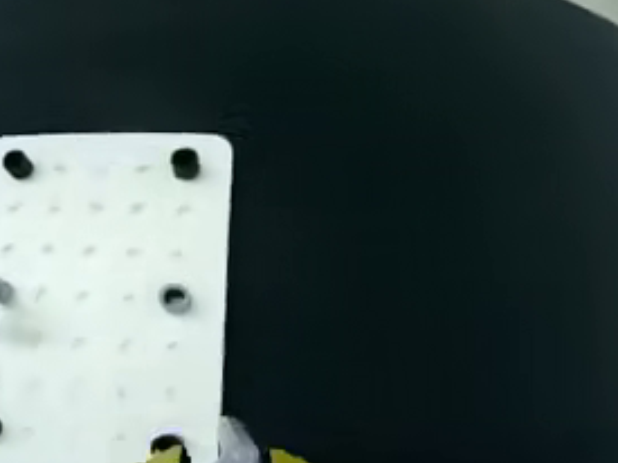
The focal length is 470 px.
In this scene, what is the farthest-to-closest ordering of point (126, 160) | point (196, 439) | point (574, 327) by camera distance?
point (574, 327) → point (126, 160) → point (196, 439)

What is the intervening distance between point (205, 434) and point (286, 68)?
7.24 inches

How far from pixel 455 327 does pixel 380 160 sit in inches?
3.43

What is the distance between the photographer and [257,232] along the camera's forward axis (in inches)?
8.23

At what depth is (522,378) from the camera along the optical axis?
20.9 cm

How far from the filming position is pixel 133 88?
0.736 feet

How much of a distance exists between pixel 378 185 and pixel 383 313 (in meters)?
0.062

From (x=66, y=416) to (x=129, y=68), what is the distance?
0.578 ft

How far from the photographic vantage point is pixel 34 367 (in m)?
0.167

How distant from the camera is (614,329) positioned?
0.752ft

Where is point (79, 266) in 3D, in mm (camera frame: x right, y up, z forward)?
(-97, -14, 184)

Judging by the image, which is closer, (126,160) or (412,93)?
(126,160)

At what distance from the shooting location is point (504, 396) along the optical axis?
205 millimetres

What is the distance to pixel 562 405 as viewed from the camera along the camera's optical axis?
0.686ft

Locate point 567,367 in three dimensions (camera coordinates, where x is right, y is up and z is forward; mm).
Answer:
(139, -66, 216)

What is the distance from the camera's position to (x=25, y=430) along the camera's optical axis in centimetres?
15.8

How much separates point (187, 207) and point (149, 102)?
0.065 meters

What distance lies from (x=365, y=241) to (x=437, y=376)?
70mm

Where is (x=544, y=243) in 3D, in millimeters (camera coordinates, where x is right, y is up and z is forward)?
(129, -4, 236)

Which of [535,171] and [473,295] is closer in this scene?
[473,295]

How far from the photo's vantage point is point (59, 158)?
0.650ft

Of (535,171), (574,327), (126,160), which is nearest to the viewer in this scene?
(126,160)
